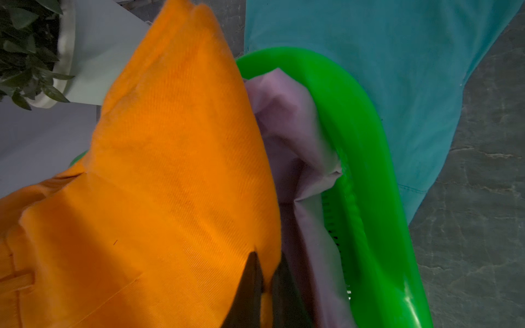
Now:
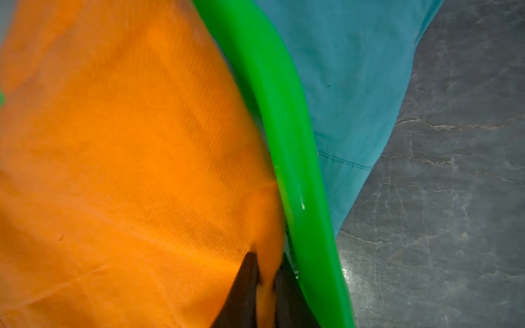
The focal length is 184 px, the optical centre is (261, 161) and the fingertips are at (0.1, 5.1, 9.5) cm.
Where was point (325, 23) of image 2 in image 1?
[381, 69]
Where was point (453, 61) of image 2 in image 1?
[504, 95]
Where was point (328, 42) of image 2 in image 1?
[383, 83]
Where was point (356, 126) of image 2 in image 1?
[409, 153]
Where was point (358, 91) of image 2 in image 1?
[410, 124]
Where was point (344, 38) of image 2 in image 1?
[395, 81]
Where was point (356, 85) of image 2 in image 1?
[408, 119]
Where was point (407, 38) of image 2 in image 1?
[456, 78]
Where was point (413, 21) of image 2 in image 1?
[460, 65]
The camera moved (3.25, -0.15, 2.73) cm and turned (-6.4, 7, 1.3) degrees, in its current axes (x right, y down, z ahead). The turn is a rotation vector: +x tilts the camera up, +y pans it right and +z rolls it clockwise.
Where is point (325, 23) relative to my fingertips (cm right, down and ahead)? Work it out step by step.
Match in image 1: (381, 69)
Lens distortion: small
Without the rotation = (381, 69) rotated by (6.4, -7, -1.3) degrees = (355, 47)
Disparity in x = 355 - 325 = 30 px
Pixels from centre = 355 - 261 = 94 px
Depth = (focal length * move right - pixels from centre * move ahead) / disparity = (184 * 3.25 - 94 * 2.73) / 30 = (598 - 256.62) / 30 = 341.38 / 30 = 11.4 cm
Right of the camera: about 4.0 cm
Down from the camera: about -8.0 cm
From the fingertips = (right, down, depth) - fingertips = (4.0, -8.0, 11.4) - (0.1, 5.1, 9.5) = (3.9, -13.1, 1.9) cm
If I closed now, would that point be between the fingertips? no
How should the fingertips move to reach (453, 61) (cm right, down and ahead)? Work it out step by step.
Match in image 1: (504, 95)
Lens distortion: small
Without the rotation = (504, 95) rotated by (6.4, -7, -1.3) degrees = (458, 77)
Disparity in y = 77 - 61 = 16 px
Pixels from centre = 77 - 161 = -84 px
Depth = (focal length * move down - pixels from centre * move ahead) / disparity = (184 * (-0.15) - (-84) * 2.73) / 16 = (-27.6 - (-229.32)) / 16 = 201.72 / 16 = 12.6 cm
Right of the camera: about 13.2 cm
Down from the camera: about -6.4 cm
From the fingertips = (right, down, depth) - fingertips = (13.2, -6.4, 12.6) - (0.1, 5.1, 9.5) = (13.1, -11.5, 3.1) cm
If I closed now, would that point be between the fingertips? no
